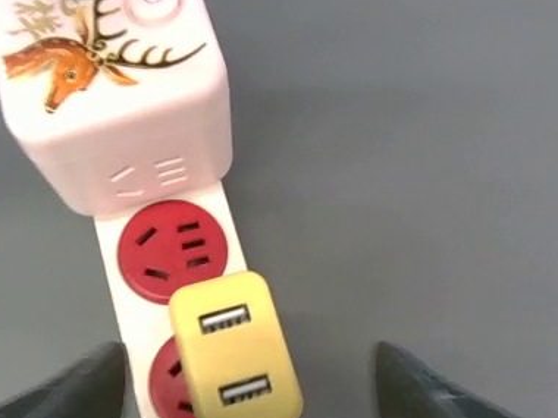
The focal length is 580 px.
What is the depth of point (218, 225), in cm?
18.1
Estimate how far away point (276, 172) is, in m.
0.234
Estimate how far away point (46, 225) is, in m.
0.220
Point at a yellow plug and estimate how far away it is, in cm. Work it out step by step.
Pixel: (240, 374)
Edges: (184, 372), (286, 343)
Span in the image = sqrt((286 - 184)^2 + (372 - 343)^2) = 106 px
True span: about 2.8 cm
Depth = focal length * true span / span in the image = 580 * 2.8 / 106 = 15.3 cm
